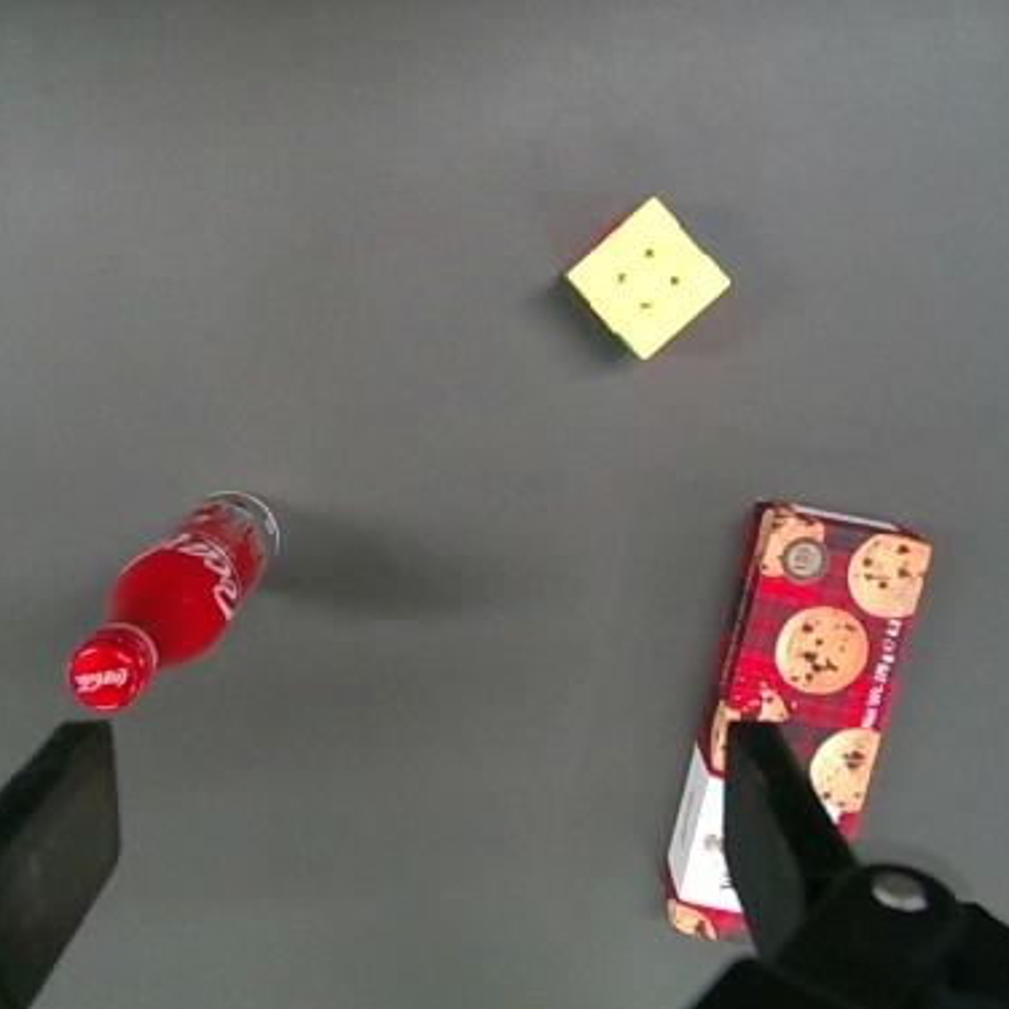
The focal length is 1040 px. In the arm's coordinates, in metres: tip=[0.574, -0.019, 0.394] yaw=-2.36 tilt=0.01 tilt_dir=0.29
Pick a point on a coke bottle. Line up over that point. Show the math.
Coke bottle: pixel (173, 602)
Where the gripper would land: (466, 390)
Offset right in the image ≈ -0.125 m
Offset up in the image ≈ -0.073 m
Image right, in the arm's axes = (cos(yaw), sin(yaw)) = (cos(-2.36), sin(-2.36)) = (-0.710, -0.704)
Image up, in the arm's axes = (-sin(yaw), cos(yaw)) = (0.704, -0.710)
Move = offset right × image right + offset up × image up = -0.125 × (-0.710, -0.704) + (-0.073) × (0.704, -0.710) = (0.037, 0.140) m
New position = tip + move = (0.574, -0.019) + (0.037, 0.140) = (0.611, 0.121) m
Length of the move = √(0.037² + 0.140²) = 0.145 m
Lined up before moving (within 0.02 m)? 0.145 ≥ 0.02, so no
